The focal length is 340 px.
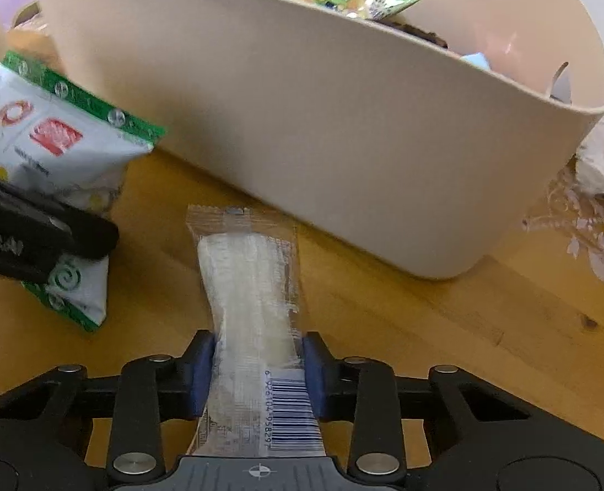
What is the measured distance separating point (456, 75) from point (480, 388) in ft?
0.256

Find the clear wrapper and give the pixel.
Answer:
(251, 281)

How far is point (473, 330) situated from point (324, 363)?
0.083m

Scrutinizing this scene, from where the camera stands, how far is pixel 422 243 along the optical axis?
0.411 feet

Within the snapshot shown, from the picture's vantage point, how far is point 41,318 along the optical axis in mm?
118

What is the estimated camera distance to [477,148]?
82mm

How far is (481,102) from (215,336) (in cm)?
11.2

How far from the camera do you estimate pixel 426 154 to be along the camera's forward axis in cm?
9.2

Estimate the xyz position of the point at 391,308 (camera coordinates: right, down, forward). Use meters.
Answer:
(0.038, 0.026, 0.139)

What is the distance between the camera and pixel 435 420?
74 millimetres

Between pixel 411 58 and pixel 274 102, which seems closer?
pixel 411 58

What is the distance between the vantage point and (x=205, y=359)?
10.0cm

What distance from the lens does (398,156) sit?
9.8cm

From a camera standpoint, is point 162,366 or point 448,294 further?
point 448,294

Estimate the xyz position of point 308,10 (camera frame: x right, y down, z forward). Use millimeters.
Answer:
(3, -57, 69)

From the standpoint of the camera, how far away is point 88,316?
0.115 m

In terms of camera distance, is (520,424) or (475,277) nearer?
(520,424)
